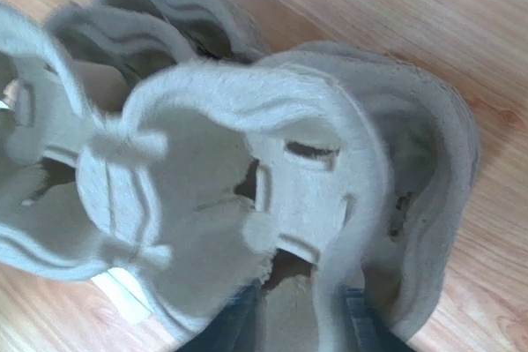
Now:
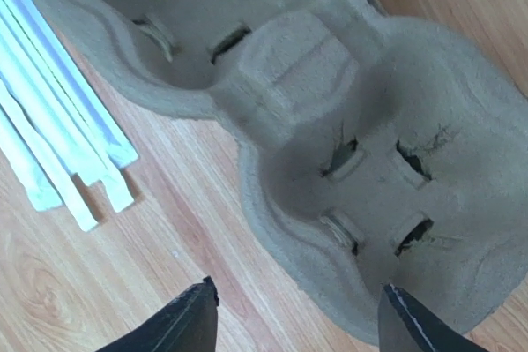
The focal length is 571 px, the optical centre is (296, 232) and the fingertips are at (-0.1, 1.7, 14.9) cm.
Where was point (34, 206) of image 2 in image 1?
[133, 321]
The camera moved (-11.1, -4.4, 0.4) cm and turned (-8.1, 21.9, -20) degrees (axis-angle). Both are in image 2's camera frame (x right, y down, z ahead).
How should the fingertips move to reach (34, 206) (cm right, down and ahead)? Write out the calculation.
In image 1: (133, 321)
Lens distortion: small
With the camera's turn undone = (133, 321) rotated by (8.1, -21.9, 20) degrees = (-153, 133)
Parallax in x = -153 - 34 = -187 px
Pixels from centre = -153 - 296 = -449 px
Depth = (focal length * move right - pixels from centre * move ahead) / parallax = (571 * (-11.1) - (-449) * 0.4) / (-187) = (-6338.1 - (-179.6)) / (-187) = -6158.5 / (-187) = 32.9 cm
Right of the camera = (x - centre x) * depth / focal length = (34 - 296) * 32.9 / 571 = -15.1 cm
Down from the camera = (y - centre y) * depth / focal length = (206 - 232) * 32.9 / 571 = -1.5 cm
From the fingertips = (right, down, depth) - fingertips = (-15.1, -1.5, 32.9) - (-0.1, 1.7, 14.9) = (-15.0, -3.2, 18.0) cm
Would the fingertips close on that exact spot? no
